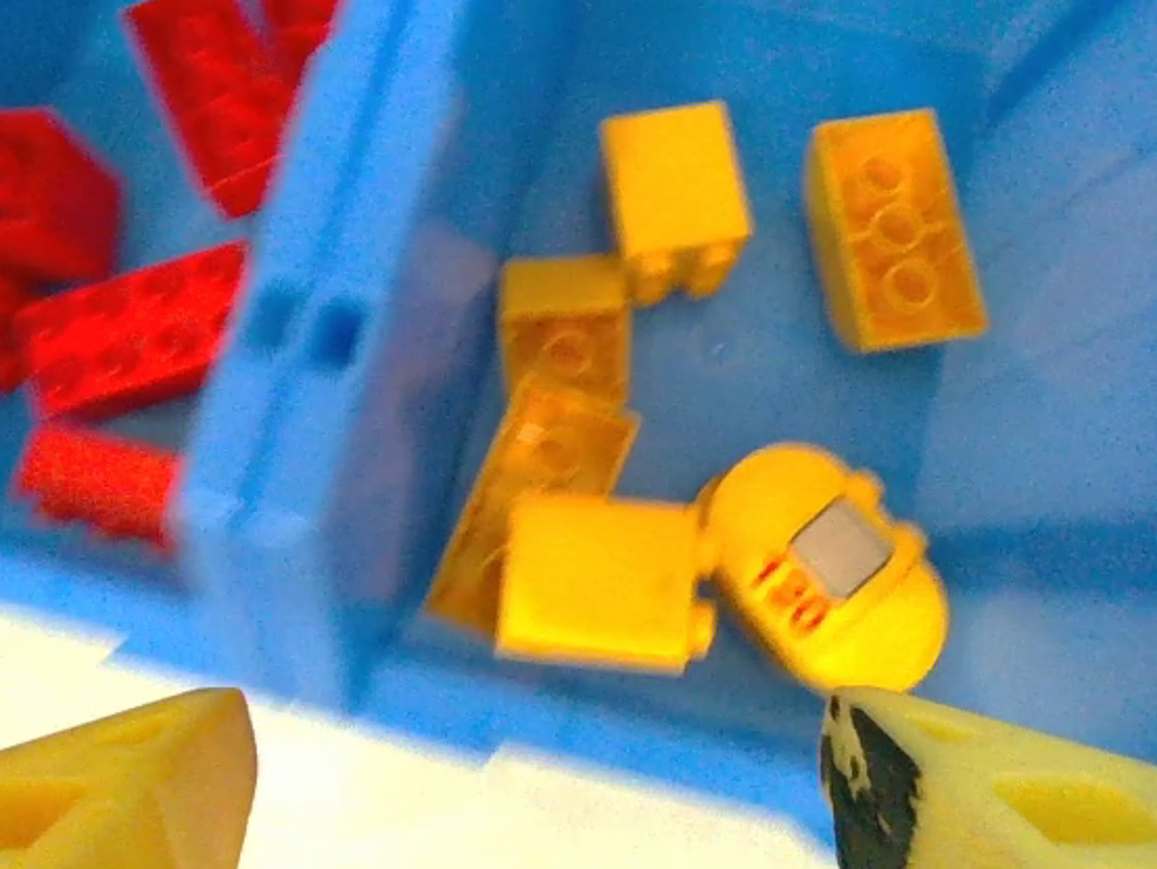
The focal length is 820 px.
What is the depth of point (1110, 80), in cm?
18.1
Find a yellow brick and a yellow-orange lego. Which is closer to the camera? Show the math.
Yellow brick: at (600, 571), depth ≈ 17.2 cm
Yellow-orange lego: at (562, 303), depth ≈ 21.4 cm
Depths: 17.2 < 21.4
Answer: yellow brick
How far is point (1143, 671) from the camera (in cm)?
12.8
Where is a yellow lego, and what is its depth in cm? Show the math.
Location: (882, 205)
Endpoints: (860, 119), (914, 344)
Apparent size = √((914 - 860)² + (344 - 119)²) = 231 px
Physical size ≈ 6.4 cm
Depth = focal length · physical size / apparent size = 820 · 6.4 / 231 = 22.7 cm
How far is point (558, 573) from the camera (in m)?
0.17
